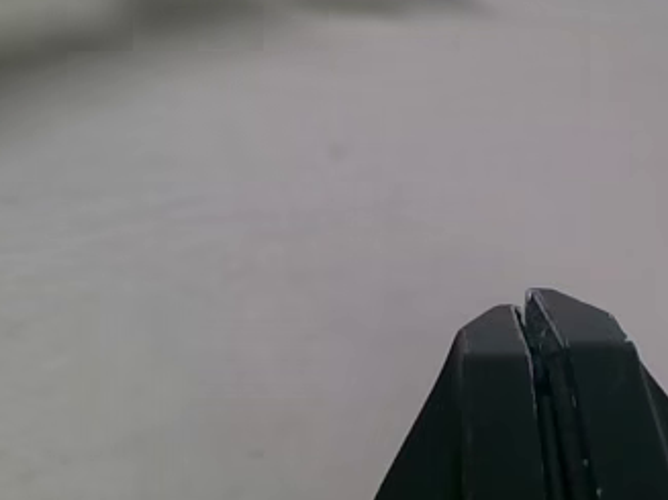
sensor-to-pixel (660, 452) distance (centimeters) = 6
camera range to pixel (360, 176) (centimeters) = 31
distance camera to pixel (603, 423) (centimeters) = 6
3D distance between pixel (474, 401) and pixel (356, 145) (centimeters) = 27
pixel (474, 401) distance to camera (centimeters) = 7
dist pixel (29, 494) to pixel (660, 452) (centimeters) = 17
dist pixel (84, 454) to pixel (360, 176) (centimeters) = 15
camera range to pixel (84, 454) (centimeters) = 21
